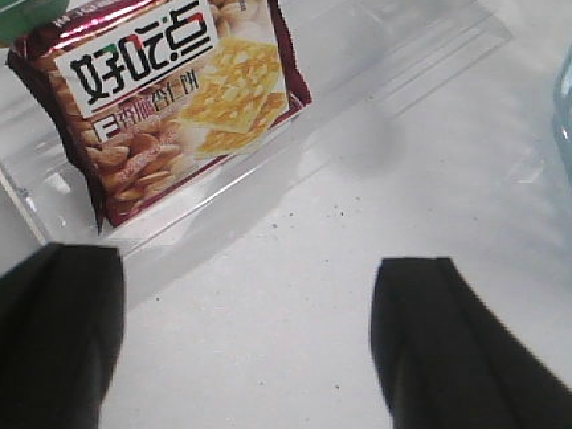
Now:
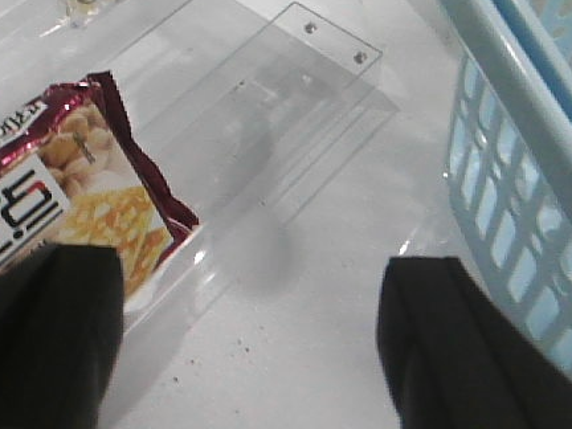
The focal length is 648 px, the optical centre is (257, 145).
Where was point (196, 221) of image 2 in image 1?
[309, 99]
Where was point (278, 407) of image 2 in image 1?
[364, 266]
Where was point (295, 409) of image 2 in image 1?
hidden
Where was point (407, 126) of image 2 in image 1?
[519, 52]
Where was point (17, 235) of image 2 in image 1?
[173, 56]
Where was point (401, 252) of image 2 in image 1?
[498, 159]
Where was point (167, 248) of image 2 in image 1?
[283, 113]
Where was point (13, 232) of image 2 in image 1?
[171, 53]
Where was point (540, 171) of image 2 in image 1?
out of view
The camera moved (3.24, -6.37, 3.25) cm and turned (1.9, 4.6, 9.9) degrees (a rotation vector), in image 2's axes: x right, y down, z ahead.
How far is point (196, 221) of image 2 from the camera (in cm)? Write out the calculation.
In image 1: (309, 99)
Lens distortion: small
With the camera's turn undone = (309, 99) rotated by (-1.9, -4.6, -9.9) degrees = (250, 117)
Disparity in y = 117 - 221 = -104 px
Pixels from centre = 117 - 145 = -28 px
Depth = (focal length × move down - pixels from centre × move ahead) / disparity = (648 × (-6.37) - (-28) × 3.25) / (-104) = (-4127.76 - (-91)) / (-104) = -4036.76 / (-104) = 38.8 cm
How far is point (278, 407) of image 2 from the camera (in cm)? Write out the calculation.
In image 1: (364, 266)
Lens distortion: small
With the camera's turn undone = (364, 266) rotated by (-1.9, -4.6, -9.9) degrees = (333, 271)
Disparity in y = 271 - 407 = -136 px
Pixels from centre = 271 - 145 = 126 px
Depth = (focal length × move down - pixels from centre × move ahead) / disparity = (648 × (-6.37) - 126 × 3.25) / (-136) = (-4127.76 - 409.5) / (-136) = -4537.26 / (-136) = 33.4 cm
